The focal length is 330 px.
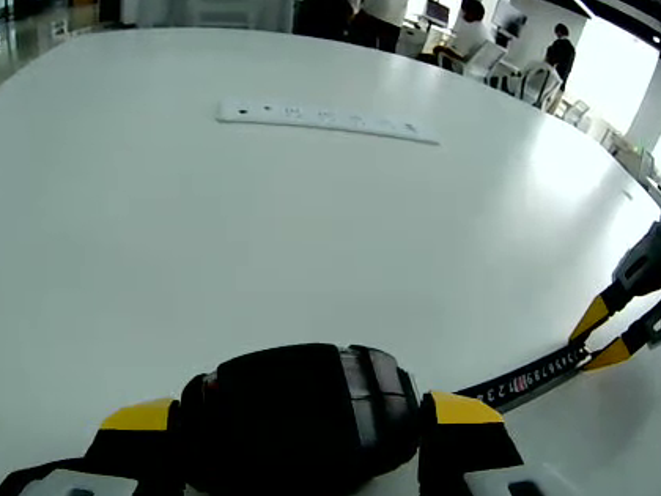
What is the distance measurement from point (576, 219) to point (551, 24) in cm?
571.5

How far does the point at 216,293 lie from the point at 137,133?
20.8 cm

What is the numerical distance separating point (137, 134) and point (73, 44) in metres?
0.530

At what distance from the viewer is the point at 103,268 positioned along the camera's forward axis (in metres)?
0.174

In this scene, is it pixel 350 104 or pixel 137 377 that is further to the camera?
pixel 350 104

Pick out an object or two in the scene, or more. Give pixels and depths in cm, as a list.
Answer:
- blade [529, 383]: 17.9 cm
- black case [298, 425]: 7.3 cm

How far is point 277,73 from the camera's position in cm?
46.9

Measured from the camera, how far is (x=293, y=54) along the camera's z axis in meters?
0.568

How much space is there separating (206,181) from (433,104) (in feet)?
1.492

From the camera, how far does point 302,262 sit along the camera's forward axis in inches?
8.64

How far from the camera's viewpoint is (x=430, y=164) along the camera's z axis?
0.365 meters

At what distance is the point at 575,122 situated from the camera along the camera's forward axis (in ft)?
10.461

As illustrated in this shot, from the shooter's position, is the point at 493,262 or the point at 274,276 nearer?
the point at 274,276

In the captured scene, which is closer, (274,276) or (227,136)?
(274,276)

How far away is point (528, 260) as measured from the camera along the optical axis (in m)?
0.289

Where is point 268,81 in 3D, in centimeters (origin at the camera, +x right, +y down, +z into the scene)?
(-8.8, -24.0, 43.5)

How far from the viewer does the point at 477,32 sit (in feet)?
7.707

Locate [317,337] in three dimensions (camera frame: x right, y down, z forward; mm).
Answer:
(-7, 50, 184)
